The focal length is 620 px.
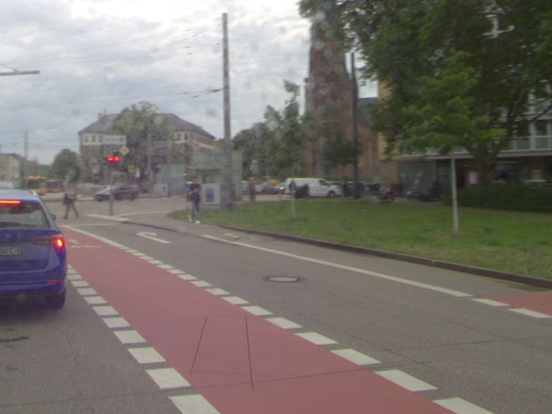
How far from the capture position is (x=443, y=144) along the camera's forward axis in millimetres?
17091

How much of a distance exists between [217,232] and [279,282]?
10.7 metres

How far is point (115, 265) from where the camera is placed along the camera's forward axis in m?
11.5

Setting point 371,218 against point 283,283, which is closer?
point 283,283

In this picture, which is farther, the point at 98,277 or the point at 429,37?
the point at 429,37

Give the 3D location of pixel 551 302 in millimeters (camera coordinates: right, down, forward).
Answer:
(3568, 1198, 9085)

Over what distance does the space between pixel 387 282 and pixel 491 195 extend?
1098 inches

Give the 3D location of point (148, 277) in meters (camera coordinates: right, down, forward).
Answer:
(-2.15, 1.15, 10.24)

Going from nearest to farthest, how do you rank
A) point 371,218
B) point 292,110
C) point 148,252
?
point 148,252, point 292,110, point 371,218

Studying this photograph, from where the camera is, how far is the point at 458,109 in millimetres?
17459

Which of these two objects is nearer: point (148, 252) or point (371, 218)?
point (148, 252)

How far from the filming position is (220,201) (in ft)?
109

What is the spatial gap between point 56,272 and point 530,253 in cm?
1081

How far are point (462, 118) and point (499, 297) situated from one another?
8749 mm

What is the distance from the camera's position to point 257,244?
16.3 metres

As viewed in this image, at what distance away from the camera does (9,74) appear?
23.7 m

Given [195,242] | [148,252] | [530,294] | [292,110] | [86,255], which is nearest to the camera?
[530,294]

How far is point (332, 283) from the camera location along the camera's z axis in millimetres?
9981

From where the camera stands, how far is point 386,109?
46.0 metres

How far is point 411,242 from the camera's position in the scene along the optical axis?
16210 millimetres

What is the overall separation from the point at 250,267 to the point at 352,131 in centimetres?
3690

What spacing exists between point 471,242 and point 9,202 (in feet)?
40.5

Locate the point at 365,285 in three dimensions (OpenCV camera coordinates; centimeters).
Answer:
(132, 115, 996)
